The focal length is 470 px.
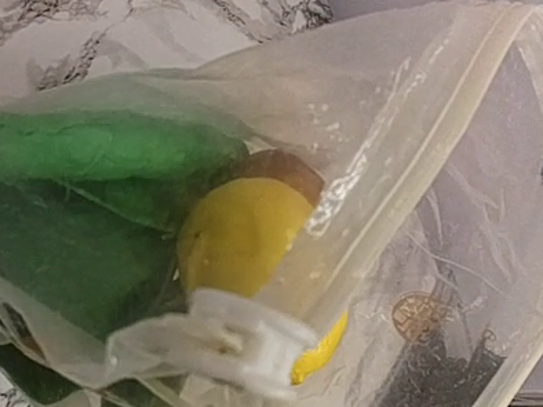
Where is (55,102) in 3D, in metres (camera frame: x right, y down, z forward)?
(-0.130, -0.063, 0.258)

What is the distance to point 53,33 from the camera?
276 millimetres

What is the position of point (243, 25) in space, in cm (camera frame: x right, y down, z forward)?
(-2.5, -17.3, 43.0)

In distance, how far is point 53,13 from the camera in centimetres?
27.9

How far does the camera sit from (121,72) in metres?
0.312

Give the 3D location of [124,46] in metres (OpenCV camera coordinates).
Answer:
(-0.107, -0.118, 0.321)

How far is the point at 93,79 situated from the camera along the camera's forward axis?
290 mm

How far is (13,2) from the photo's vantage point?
0.842ft

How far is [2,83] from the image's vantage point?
244 mm

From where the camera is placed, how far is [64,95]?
10.36 inches

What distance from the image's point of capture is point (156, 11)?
350mm

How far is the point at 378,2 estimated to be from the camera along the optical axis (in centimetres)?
57.1
